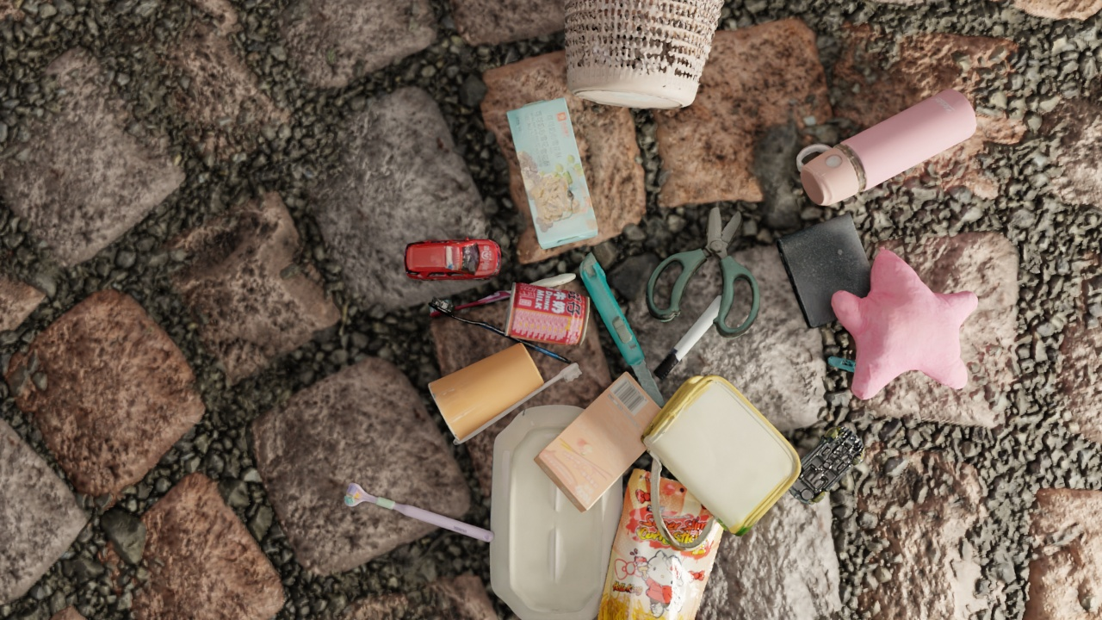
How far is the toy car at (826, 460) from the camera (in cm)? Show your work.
Edges: (855, 433), (793, 497)
Physical span across the line of sight ≈ 10.5 cm
Apparent span = √((855 − 793)² + (497 − 433)²) = 89 px
Focal length ≈ 790 px
Distance = focal length × physical span ÷ apparent span = 790 × 10.5 ÷ 89 = 93.2 cm
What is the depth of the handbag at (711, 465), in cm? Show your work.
Edges: (670, 398), (776, 502)
Physical span across the line of sight ≈ 17.1 cm
Apparent span = √((776 − 670)² + (502 − 398)²) = 148 px
Distance = focal length × physical span ÷ apparent span = 790 × 17.1 ÷ 148 = 91.3 cm
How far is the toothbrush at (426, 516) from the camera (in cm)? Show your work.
Edges: (346, 492), (491, 541)
Physical span across the line of sight ≈ 18.5 cm
Apparent span = √((491 − 346)² + (541 − 492)²) = 153 px
Distance = focal length × physical span ÷ apparent span = 790 × 18.5 ÷ 153 = 95.5 cm
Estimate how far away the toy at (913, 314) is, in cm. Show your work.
Edges: (881, 248), (881, 389)
Physical span across the line of sight ≈ 16.5 cm
Apparent span = 389 − 248 = 141 px
Distance = focal length × physical span ÷ apparent span = 790 × 16.5 ÷ 141 = 92.4 cm
